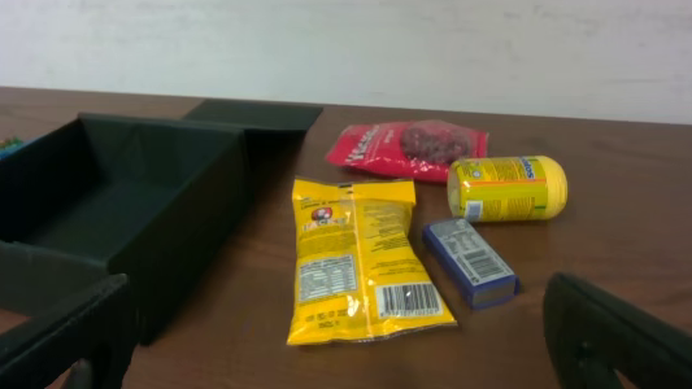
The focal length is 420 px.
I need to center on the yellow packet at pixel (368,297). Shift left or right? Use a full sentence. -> The yellow packet is positioned to the gripper's right.
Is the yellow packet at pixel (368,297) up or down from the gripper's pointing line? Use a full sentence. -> For pointing at the yellow packet at pixel (368,297), the required vertical shift in the tool frame is down.
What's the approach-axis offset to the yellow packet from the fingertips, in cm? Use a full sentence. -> The approach-axis offset between the TCP and the yellow packet is 14.6 centimetres.
